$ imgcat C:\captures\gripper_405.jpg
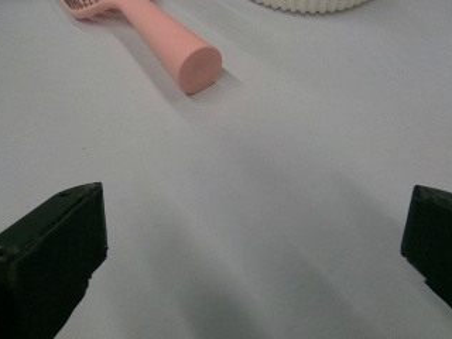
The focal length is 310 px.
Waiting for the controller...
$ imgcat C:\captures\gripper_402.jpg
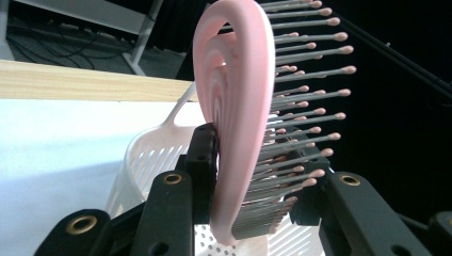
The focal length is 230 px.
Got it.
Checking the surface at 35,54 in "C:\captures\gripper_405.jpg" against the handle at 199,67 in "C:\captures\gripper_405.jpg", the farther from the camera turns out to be the surface at 35,54 in "C:\captures\gripper_405.jpg".
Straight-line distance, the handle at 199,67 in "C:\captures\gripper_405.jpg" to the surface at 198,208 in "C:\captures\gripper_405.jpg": 8.2 centimeters.
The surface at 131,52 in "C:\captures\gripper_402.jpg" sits 190.6 centimeters from the camera.
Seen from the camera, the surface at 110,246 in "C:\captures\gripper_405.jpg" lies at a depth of 13.7 centimeters.
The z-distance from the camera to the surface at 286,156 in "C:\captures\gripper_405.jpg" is 16.0 centimeters.
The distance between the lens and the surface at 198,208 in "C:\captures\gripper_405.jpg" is 14.6 centimeters.
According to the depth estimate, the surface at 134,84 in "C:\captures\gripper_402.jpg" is 38.5 centimeters from the camera.
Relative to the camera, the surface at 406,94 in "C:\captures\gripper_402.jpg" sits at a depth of 102.5 centimeters.
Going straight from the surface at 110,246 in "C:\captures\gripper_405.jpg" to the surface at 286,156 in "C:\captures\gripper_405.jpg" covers 9.5 centimeters.
